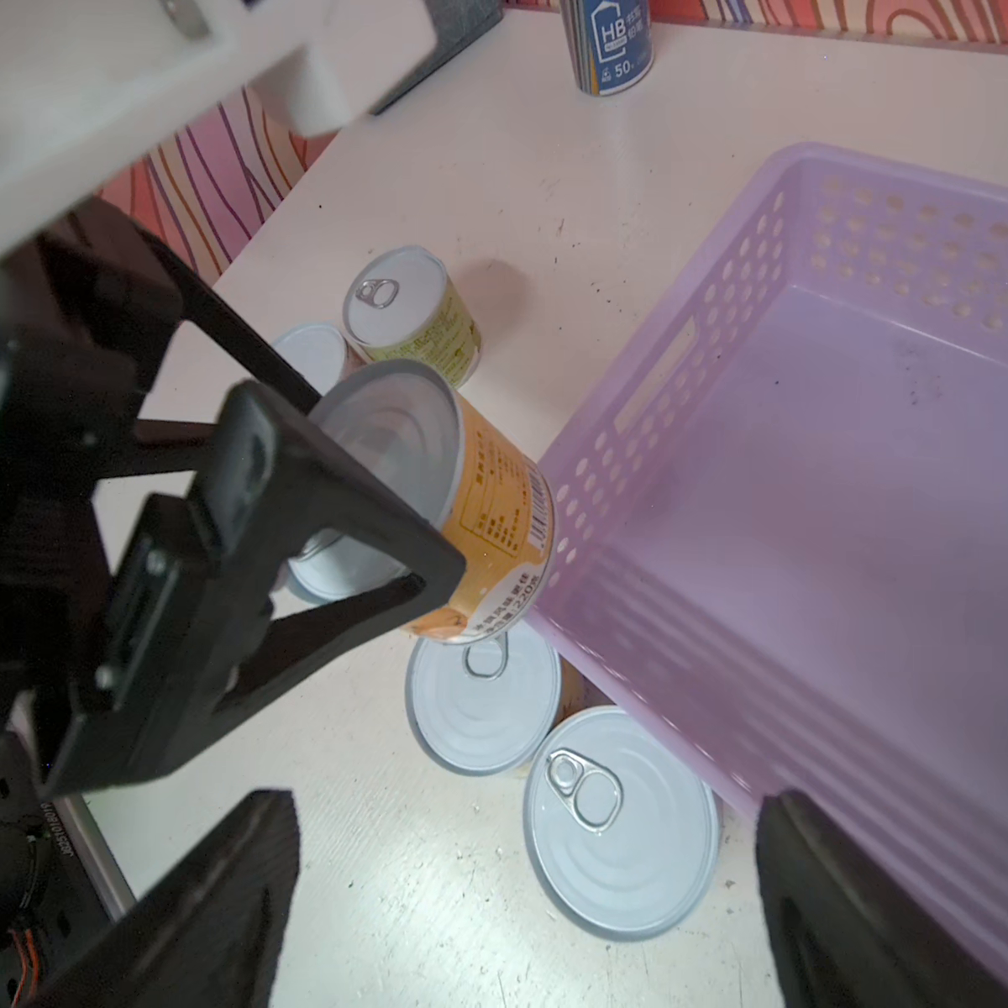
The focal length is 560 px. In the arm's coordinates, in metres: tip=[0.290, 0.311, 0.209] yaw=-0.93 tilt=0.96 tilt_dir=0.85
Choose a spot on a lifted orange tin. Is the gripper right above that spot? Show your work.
Lifted orange tin: at (490, 488)
Spot straight below the gripper: (648, 814)
Gap right in the picture ≈ -0.026 m
Gap up in the picture ≈ 0.081 m
Picture right, in the arm's axes = (cos(yaw), sin(yaw)) = (cos(-0.93), sin(-0.93)) = (0.598, -0.802)
Picture up, in the arm's axes = (-sin(yaw), cos(yaw)) = (0.802, 0.598)
Move = gap right × picture right + gap up × picture up = -0.026 × (0.598, -0.802) + 0.081 × (0.802, 0.598) = (0.049, 0.069) m
Goal = tip + move = (0.290, 0.311) + (0.049, 0.069) = (0.339, 0.380) m
Distance to move = √(0.049² + 0.069²) = 0.085 m
Lined up (within 0.02 m)? 0.085 ≥ 0.02, so no
